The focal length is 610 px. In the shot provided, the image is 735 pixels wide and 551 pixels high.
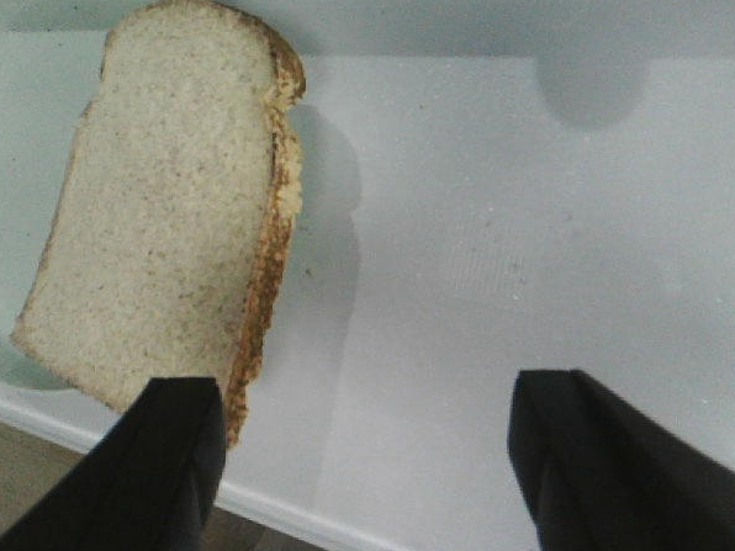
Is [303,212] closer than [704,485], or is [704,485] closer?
[704,485]

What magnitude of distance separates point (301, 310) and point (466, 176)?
0.246 feet

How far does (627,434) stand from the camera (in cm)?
8.6

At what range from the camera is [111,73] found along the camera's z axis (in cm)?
22.2

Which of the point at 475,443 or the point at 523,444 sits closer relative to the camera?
the point at 523,444

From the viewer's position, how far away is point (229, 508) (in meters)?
0.226

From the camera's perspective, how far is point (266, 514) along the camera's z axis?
22.1 centimetres

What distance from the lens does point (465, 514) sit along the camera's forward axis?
19.5 cm

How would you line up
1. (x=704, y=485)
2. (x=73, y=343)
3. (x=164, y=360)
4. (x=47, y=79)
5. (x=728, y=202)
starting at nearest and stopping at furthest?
(x=704, y=485) → (x=728, y=202) → (x=164, y=360) → (x=73, y=343) → (x=47, y=79)

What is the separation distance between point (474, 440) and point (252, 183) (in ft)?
0.350

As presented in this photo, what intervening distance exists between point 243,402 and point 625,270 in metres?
0.119

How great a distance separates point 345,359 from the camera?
212mm

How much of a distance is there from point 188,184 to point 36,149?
0.367 ft

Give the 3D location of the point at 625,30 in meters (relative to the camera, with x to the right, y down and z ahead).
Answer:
(0.077, -0.073, 0.182)

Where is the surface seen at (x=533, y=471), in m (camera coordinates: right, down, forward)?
(0.026, 0.031, 0.098)

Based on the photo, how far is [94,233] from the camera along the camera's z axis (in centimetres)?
21.8

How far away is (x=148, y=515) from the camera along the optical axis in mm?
85

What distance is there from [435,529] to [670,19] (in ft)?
0.559

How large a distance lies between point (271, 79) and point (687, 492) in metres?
0.155

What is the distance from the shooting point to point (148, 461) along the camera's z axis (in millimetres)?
97

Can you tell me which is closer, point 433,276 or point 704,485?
point 704,485

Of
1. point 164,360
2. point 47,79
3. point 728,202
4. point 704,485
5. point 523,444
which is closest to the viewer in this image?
point 704,485

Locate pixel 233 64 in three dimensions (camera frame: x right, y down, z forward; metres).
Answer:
(-0.043, -0.067, 0.192)
